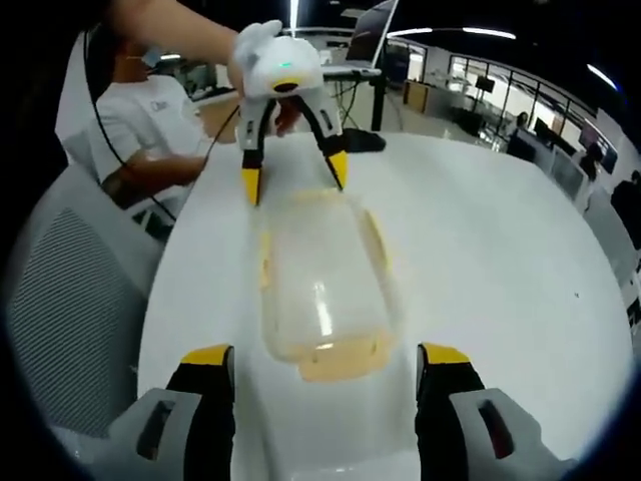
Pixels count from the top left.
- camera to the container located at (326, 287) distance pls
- Approximately 18.3 centimeters
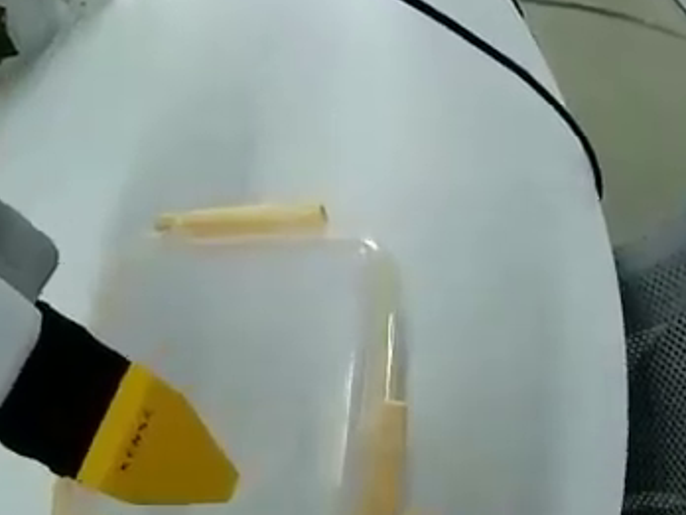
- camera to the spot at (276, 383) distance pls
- Approximately 18.6 centimeters
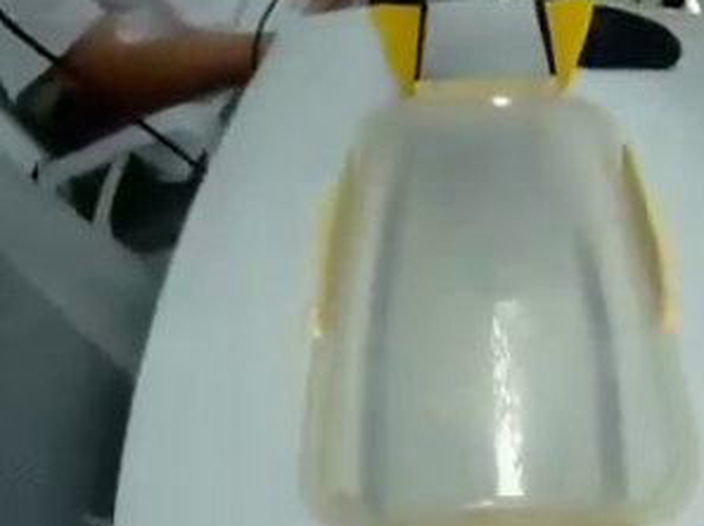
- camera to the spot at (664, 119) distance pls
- Approximately 28.2 centimeters
